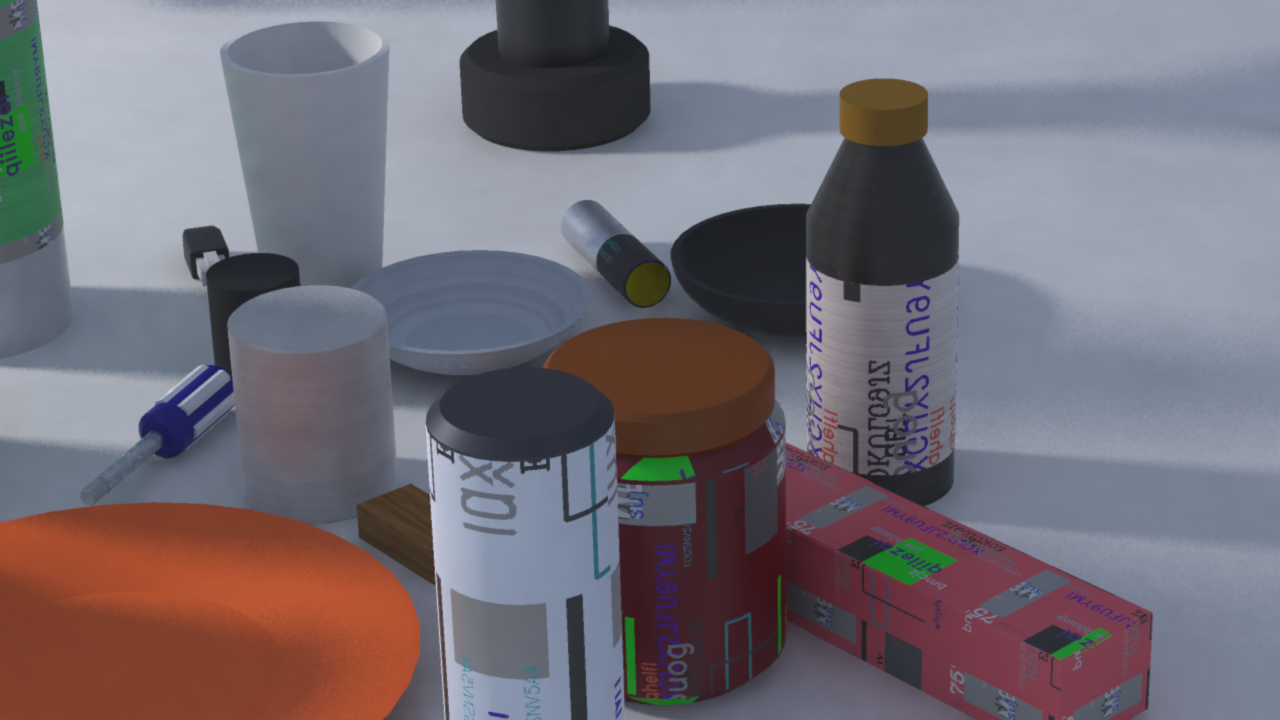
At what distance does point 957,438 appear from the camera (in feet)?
3.652

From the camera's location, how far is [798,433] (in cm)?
112.0

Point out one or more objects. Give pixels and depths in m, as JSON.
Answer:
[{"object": "cup", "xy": [313, 142], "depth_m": 1.181}, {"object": "cylinder", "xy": [313, 402], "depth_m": 1.046}]

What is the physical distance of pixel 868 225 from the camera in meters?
1.020

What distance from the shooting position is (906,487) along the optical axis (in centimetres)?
106.0

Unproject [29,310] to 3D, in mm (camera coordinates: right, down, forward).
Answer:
(-241, -20, 1196)

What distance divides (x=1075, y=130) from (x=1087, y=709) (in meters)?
0.515

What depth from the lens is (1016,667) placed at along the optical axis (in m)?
0.918

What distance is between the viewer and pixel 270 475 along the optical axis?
106.2 cm

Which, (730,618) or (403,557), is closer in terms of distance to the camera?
(730,618)

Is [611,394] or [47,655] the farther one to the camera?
[47,655]

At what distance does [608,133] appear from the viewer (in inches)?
54.33

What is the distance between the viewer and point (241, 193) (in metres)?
1.345

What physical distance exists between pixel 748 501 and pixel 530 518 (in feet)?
0.368

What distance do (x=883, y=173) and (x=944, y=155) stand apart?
35.0cm

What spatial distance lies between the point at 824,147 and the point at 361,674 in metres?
0.496

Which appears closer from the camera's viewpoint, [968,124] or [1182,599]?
[1182,599]

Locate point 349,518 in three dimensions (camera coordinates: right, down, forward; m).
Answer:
(-0.103, 0.056, 1.069)
